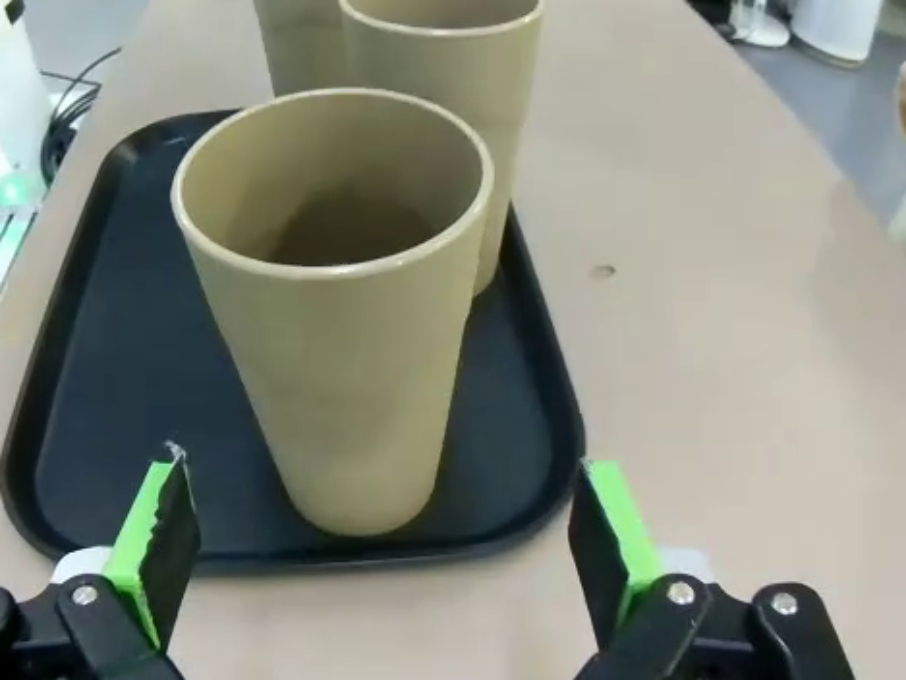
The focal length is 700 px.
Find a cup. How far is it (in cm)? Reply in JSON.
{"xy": [331, 209], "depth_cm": 24.0}
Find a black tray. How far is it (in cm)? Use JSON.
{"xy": [134, 369], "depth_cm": 33.9}
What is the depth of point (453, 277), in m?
0.174
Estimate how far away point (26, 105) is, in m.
0.683
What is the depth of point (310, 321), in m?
0.166
